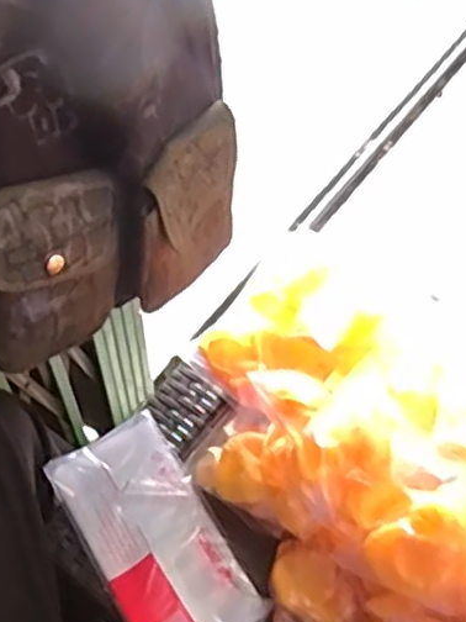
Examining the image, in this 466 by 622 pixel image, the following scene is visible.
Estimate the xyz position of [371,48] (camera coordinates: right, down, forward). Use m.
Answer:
(0.270, -0.522, 1.629)

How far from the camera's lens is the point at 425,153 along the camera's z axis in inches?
58.79

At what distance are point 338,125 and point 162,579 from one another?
1.108 metres

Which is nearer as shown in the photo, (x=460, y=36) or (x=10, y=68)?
(x=10, y=68)

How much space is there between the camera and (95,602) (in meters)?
0.640

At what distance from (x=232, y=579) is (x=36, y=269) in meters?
0.303

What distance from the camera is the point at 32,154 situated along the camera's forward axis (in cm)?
50.8

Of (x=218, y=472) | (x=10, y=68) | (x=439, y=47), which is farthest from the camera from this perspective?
(x=439, y=47)

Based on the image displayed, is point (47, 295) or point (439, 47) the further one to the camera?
point (439, 47)

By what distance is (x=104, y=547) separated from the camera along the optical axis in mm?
648

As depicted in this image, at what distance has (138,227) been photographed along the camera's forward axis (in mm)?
576

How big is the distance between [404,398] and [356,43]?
1.195 m

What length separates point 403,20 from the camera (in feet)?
5.526

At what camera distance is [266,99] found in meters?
1.553

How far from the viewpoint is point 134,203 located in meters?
0.564

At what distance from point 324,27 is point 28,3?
1.284 m

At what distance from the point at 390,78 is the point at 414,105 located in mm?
85

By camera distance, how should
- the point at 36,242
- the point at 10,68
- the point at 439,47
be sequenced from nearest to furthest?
the point at 10,68 → the point at 36,242 → the point at 439,47

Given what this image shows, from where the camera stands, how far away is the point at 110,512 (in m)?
0.655

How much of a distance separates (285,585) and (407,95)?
46.47 inches

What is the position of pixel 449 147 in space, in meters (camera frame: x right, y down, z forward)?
(0.390, -0.297, 1.503)

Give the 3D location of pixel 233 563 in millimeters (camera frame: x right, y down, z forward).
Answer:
(-1, 211, 640)

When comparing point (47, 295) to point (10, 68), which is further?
point (47, 295)
